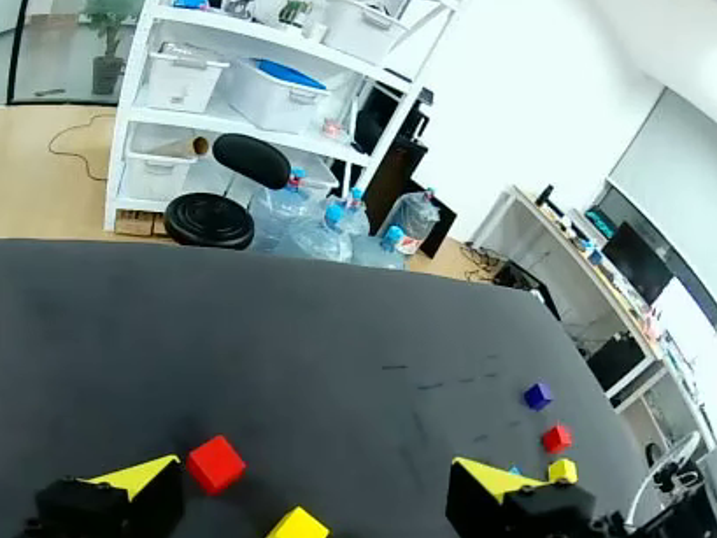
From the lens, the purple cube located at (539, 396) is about 19.7 inches away.
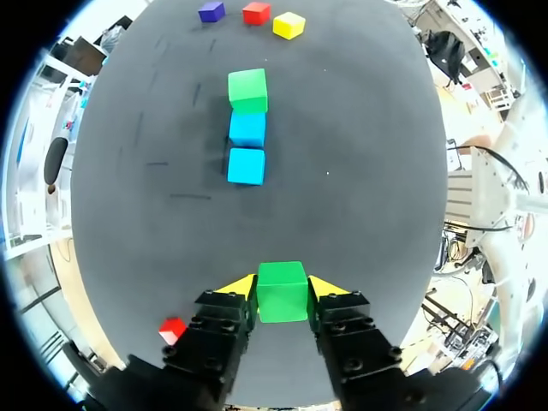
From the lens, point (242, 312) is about 2.8 inches away.
